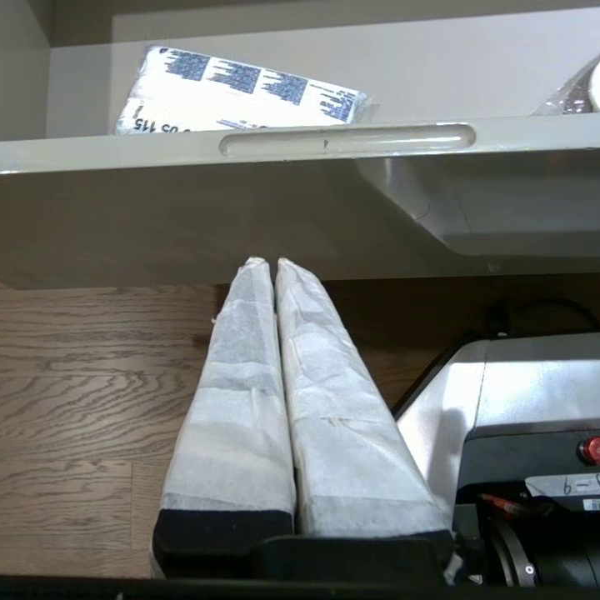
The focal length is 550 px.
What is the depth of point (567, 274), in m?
0.85
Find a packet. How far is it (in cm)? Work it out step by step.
Pixel: (237, 87)
Opposite edges: (130, 90), (334, 85)
Apparent size = √((334 − 130)² + (90 − 85)²) = 204 px
Real size ≈ 17.8 cm
Depth = focal length × real size ÷ apparent size = 550 × 17.8 ÷ 204 = 48.0 cm
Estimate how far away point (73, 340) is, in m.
0.89
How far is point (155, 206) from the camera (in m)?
0.32
